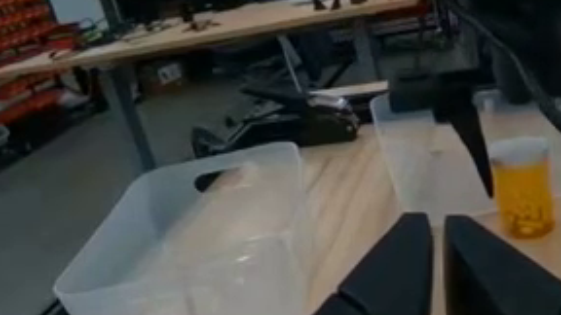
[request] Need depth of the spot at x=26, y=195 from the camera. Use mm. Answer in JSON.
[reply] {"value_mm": 3792}
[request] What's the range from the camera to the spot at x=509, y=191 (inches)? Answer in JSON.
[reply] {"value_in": 17.7}
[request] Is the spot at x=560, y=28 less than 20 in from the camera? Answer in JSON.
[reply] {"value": true}
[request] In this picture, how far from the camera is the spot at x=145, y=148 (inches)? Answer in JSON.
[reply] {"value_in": 124.4}
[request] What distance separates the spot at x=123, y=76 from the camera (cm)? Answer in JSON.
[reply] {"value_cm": 302.9}
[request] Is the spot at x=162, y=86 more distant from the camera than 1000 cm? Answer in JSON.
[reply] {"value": false}
